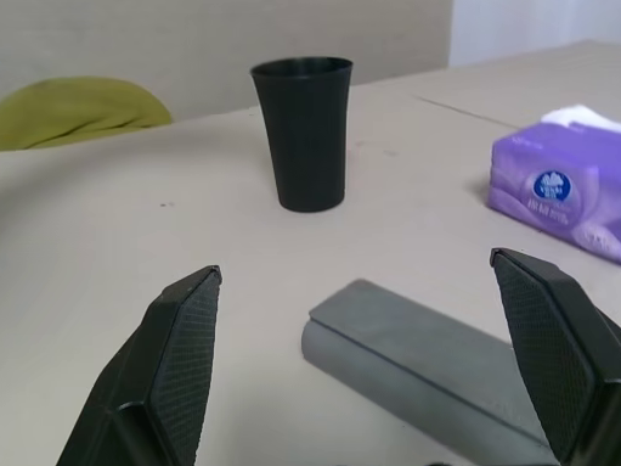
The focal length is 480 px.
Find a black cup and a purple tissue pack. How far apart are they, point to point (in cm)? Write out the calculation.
Black cup: pixel (304, 91), depth ≈ 35.7 cm
Purple tissue pack: pixel (614, 189), depth ≈ 30.6 cm
Gap across the image ≈ 21.7 cm
Depth gap = 35.7 - 30.6 = 5.1 cm
Total distance = √(gap across the image² + depth gap²) = √(21.7² + 5.1²) = 22.3 cm
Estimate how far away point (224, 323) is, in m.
0.301
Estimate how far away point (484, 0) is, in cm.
124.9
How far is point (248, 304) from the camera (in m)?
0.316
